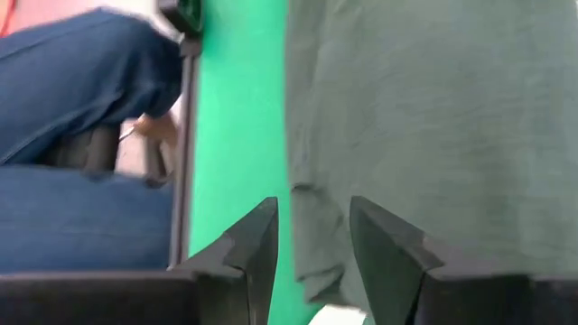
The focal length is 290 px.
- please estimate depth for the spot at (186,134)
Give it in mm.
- about 302 millimeters
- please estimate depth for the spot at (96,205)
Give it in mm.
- about 450 millimeters
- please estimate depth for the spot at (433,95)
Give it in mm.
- about 183 millimeters
